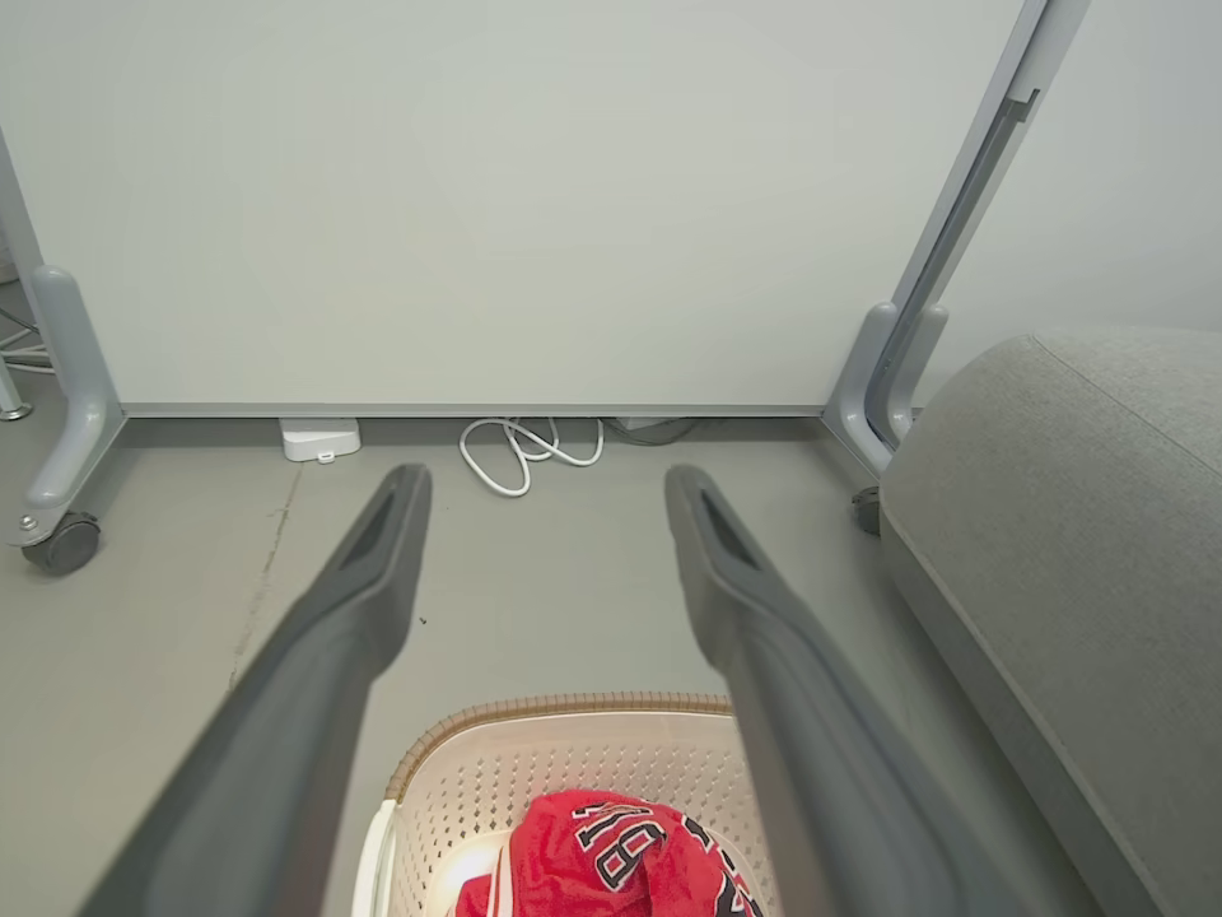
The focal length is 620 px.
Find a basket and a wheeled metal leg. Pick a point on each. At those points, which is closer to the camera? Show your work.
Basket: at (646, 746), depth ≈ 42.5 cm
Wheeled metal leg: at (56, 533), depth ≈ 58.4 cm
Comparison: 42.5 < 58.4
Closer to the camera: basket
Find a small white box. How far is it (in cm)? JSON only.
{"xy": [317, 441], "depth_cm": 77.7}
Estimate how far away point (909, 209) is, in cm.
71.3
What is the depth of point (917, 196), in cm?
70.5
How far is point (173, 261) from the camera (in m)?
0.619
